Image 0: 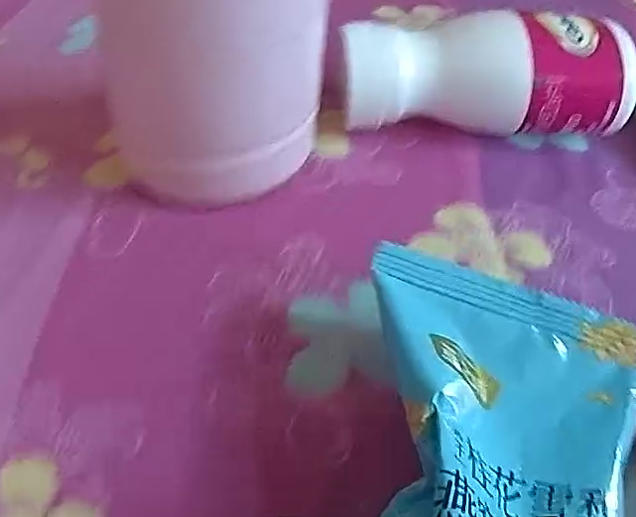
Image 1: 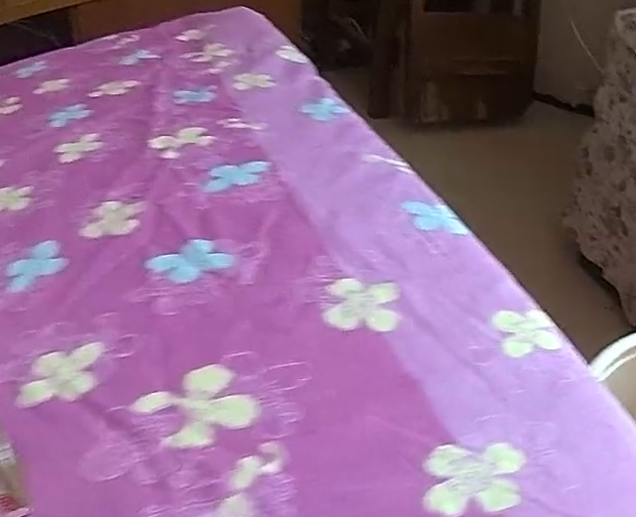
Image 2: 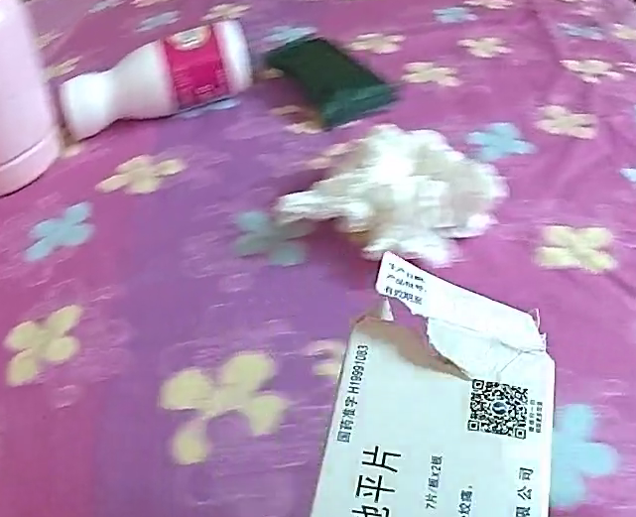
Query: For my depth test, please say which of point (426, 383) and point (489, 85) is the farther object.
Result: point (489, 85)
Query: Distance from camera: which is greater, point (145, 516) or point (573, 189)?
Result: point (573, 189)
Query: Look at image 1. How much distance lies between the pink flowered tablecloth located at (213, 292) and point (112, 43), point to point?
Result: 481 millimetres
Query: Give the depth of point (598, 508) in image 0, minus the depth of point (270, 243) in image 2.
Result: -169 millimetres
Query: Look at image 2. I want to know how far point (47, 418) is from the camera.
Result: 214 millimetres
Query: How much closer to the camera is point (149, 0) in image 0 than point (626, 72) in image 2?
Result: 279 millimetres
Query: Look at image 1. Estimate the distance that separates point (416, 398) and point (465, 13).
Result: 1290 millimetres
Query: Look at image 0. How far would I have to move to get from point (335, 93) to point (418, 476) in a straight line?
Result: 144 millimetres
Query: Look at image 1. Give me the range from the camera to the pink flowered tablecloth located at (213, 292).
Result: 306 millimetres
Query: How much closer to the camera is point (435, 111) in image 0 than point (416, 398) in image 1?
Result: 38 millimetres
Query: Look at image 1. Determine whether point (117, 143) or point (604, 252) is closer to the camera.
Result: point (117, 143)
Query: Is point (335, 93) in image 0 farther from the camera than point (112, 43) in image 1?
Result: no
